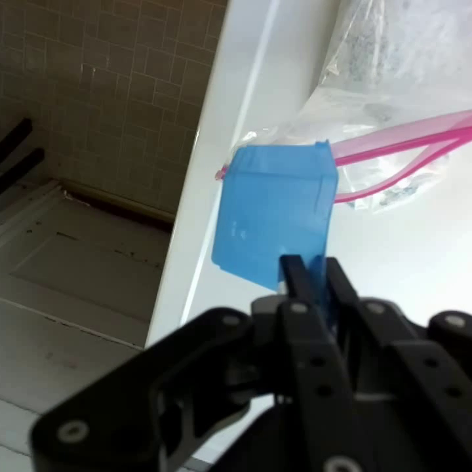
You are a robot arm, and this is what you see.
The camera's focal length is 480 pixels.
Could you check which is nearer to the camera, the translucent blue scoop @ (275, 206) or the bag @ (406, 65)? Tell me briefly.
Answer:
The translucent blue scoop is closest.
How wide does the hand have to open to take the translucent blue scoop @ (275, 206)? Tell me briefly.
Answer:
That'd be about 40mm.
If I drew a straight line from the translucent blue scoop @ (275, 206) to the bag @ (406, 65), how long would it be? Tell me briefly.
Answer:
Estimated: 264mm.
